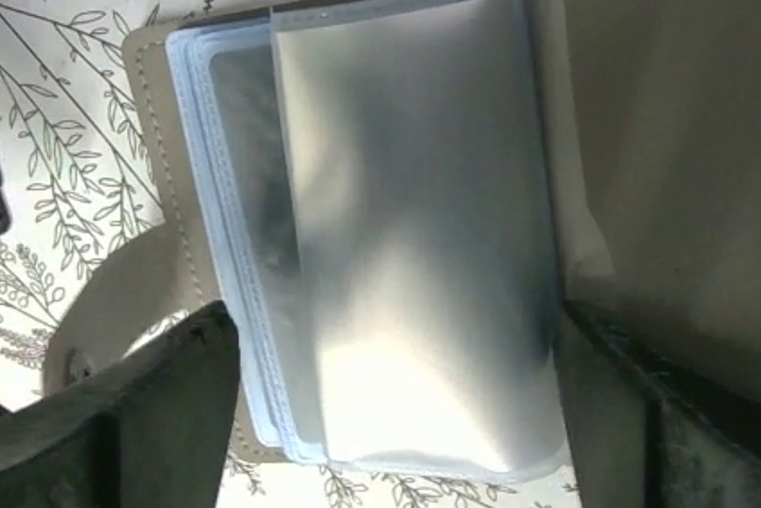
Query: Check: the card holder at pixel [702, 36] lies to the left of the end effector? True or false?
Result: False.
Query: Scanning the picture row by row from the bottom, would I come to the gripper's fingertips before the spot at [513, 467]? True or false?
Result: False.
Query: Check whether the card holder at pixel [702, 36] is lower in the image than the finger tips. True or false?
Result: False.
